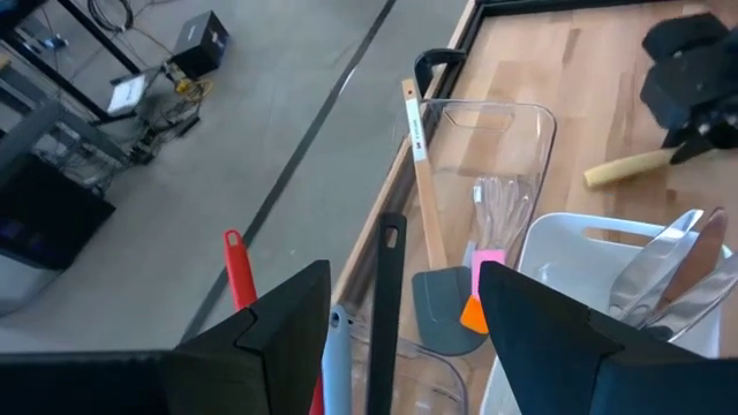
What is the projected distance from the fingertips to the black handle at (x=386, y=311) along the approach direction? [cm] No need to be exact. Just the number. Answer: 14
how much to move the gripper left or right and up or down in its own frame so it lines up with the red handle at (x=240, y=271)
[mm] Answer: 135 to the left and 118 down
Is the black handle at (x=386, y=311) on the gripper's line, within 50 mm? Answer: no
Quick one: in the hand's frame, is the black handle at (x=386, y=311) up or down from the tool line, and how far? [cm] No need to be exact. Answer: 11 down
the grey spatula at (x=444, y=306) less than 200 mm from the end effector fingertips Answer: no
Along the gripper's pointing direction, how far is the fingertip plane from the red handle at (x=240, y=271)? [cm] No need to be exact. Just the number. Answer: 21
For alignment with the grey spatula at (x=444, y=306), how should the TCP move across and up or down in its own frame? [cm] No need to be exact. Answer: 6 to the right and 16 down
